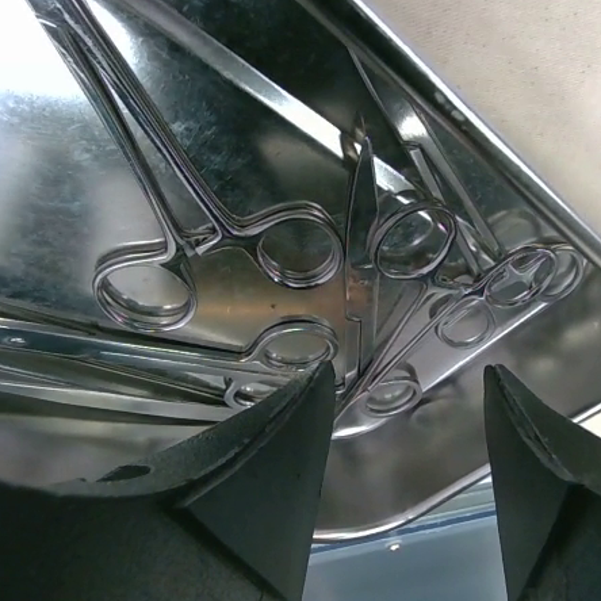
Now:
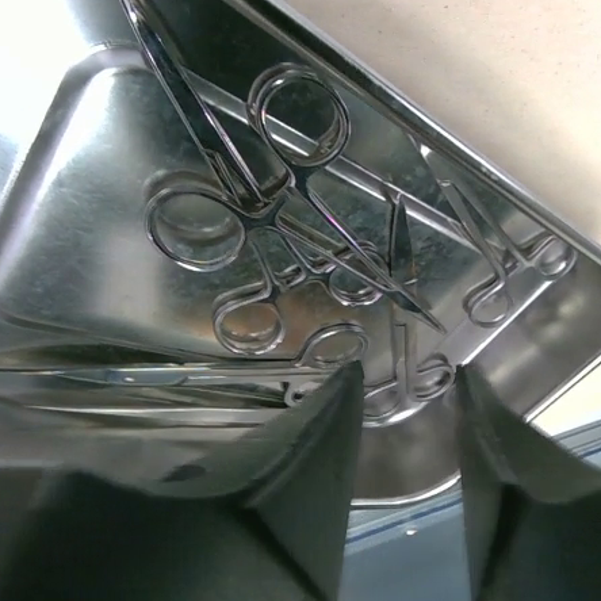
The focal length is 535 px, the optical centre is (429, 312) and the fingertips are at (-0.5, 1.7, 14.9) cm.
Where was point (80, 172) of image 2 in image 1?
out of view
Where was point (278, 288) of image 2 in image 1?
[183, 250]
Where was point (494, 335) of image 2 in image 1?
[472, 354]
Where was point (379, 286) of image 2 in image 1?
[327, 267]
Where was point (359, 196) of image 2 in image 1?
[301, 141]
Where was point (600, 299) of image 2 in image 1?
out of view
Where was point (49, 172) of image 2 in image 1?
out of view
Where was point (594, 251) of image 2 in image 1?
out of view
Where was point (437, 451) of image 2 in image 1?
[395, 478]
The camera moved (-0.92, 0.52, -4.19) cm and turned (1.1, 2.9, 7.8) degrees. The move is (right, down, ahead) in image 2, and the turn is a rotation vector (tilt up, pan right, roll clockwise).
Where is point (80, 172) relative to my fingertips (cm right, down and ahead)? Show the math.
Same point in image 1: out of view, so can't triangulate
Estimated depth ≈ 13.3 cm
Right of the camera = (x - centre x) * depth / focal length = (80 - 429) * 13.3 / 535 = -8.7 cm
Down from the camera = (y - centre y) * depth / focal length = (172 - 312) * 13.3 / 535 = -3.5 cm
Offset = (right, down, depth) - fingertips = (-8.7, -3.5, 13.3) - (-0.5, 1.7, 14.9) = (-8.2, -5.2, -1.6) cm
Would closing now pinch that exact spot? no
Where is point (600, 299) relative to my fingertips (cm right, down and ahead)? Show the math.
Same point in image 1: out of view, so can't triangulate
Estimated depth ≈ 23.6 cm
Right of the camera = (x - centre x) * depth / focal length = (600 - 429) * 23.6 / 535 = 7.5 cm
Down from the camera = (y - centre y) * depth / focal length = (299 - 312) * 23.6 / 535 = -0.6 cm
Offset = (right, down, depth) - fingertips = (7.5, -0.6, 23.6) - (-0.5, 1.7, 14.9) = (8.0, -2.3, 8.7) cm
Would closing now pinch that exact spot? no
